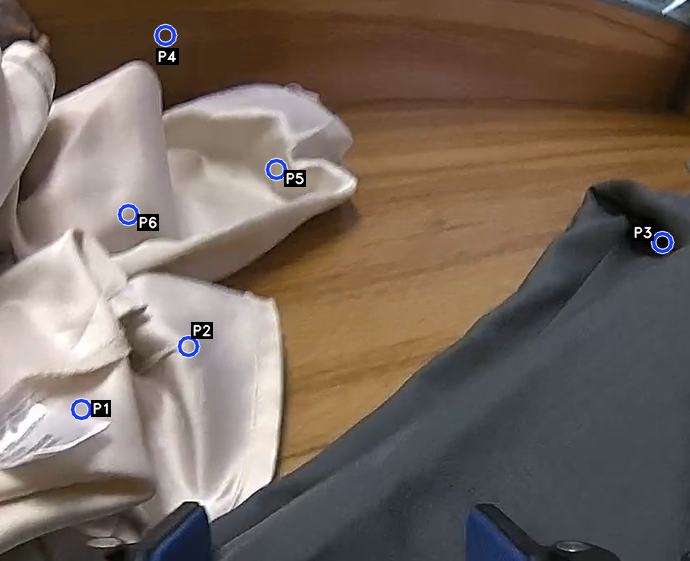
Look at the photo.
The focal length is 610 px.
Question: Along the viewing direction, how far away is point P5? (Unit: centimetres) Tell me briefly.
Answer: Around 33 cm.

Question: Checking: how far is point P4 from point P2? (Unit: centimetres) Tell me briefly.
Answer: Straight line: 24 cm.

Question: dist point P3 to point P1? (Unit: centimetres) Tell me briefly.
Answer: About 37 cm.

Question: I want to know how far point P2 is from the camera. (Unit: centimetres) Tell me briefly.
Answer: 22 cm.

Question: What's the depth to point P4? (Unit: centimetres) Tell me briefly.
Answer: It's about 36 cm away.

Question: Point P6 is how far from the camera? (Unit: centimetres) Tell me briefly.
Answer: Depth: 25 cm.

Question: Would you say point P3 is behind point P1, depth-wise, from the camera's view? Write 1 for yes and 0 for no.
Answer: 1

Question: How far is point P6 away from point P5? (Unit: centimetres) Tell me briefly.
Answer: Approximately 10 cm.

